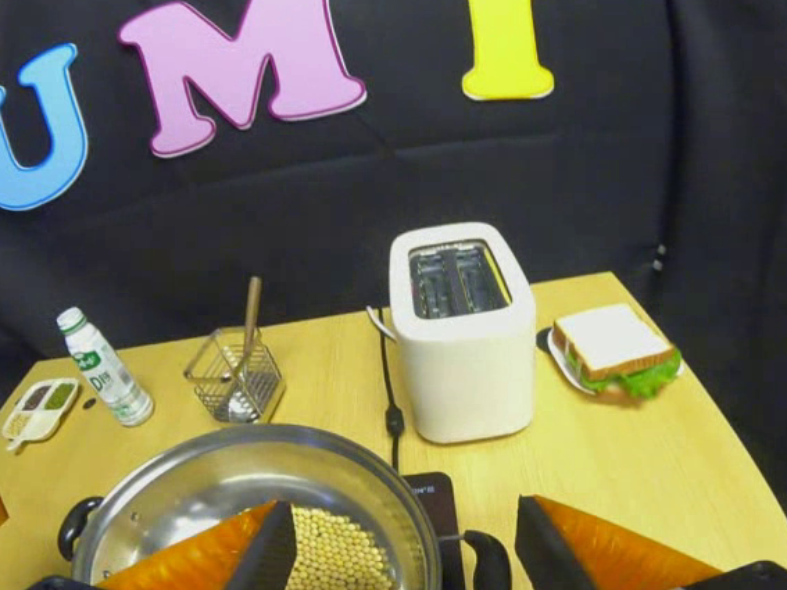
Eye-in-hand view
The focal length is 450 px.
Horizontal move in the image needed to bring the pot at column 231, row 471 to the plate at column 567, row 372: right.
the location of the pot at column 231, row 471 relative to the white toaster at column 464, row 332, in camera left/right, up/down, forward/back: 0.190 m to the left, 0.128 m down and 0.038 m back
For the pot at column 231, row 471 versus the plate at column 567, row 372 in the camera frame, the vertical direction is down.
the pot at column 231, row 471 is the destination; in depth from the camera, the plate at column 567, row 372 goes closer
